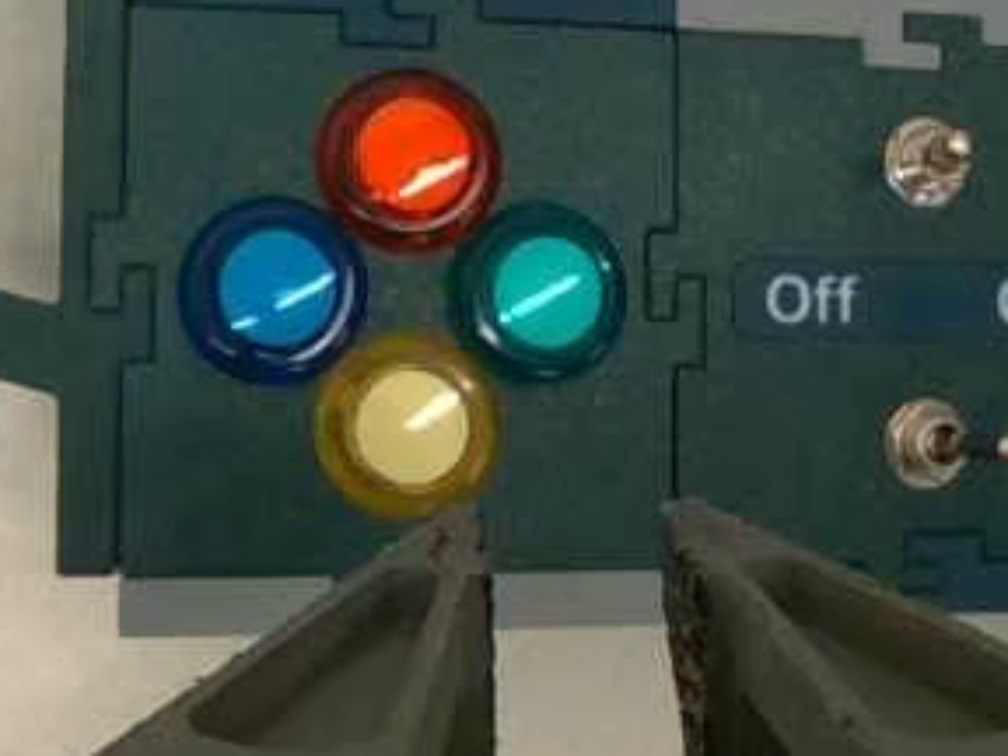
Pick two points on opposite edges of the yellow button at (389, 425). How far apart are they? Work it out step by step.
Physical size ≈ 3.2 cm
Opposite edges: (316, 425), (498, 425)
Apparent size = 498 - 316 = 182 px
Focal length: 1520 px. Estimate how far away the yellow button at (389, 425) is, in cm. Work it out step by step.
Distance from the camera = focal length × physical size / apparent size = 1520 × 3.2 / 182 = 26.7 cm
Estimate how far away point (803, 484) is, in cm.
28.7
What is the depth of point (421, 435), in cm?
26.5
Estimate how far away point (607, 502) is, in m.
0.280
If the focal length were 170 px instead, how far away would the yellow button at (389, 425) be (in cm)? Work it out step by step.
Distance from the camera = focal length × physical size / apparent size = 170 × 3.2 / 182 = 3.0 cm
